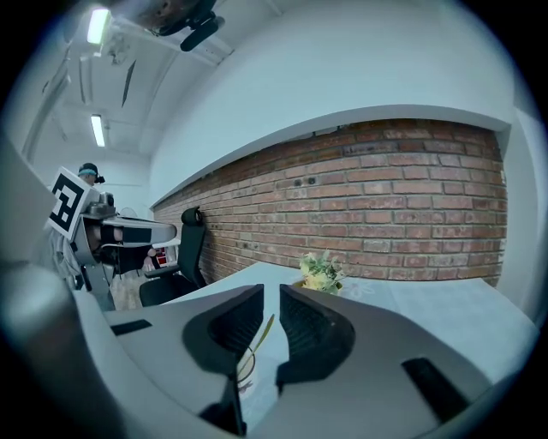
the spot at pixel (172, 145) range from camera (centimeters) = 138.4
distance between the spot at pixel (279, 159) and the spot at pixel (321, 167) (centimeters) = 23.8
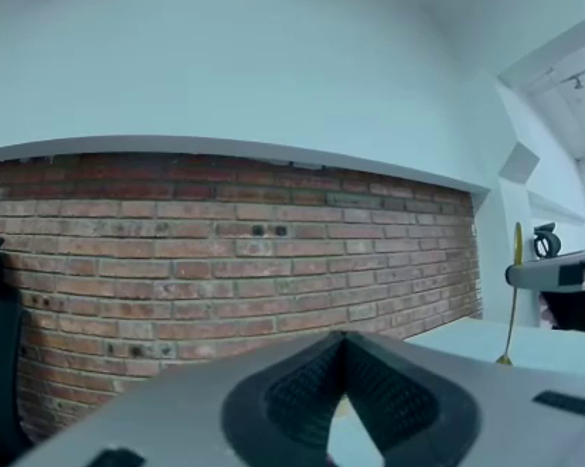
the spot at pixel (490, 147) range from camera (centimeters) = 76.5
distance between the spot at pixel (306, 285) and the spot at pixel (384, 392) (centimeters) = 61.8
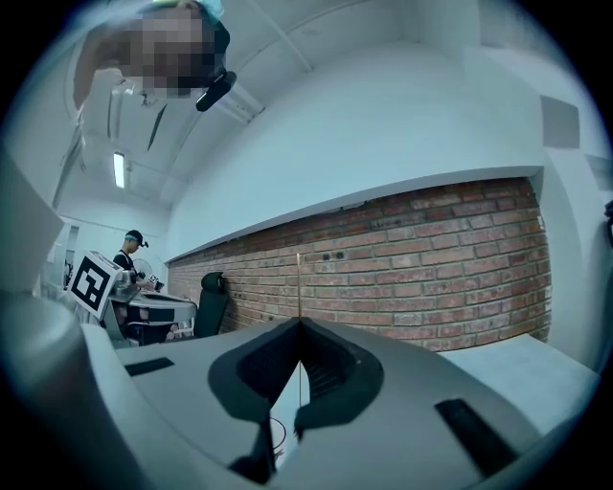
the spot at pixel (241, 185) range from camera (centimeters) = 100.8
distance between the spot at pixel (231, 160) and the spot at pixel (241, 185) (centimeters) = 52.9
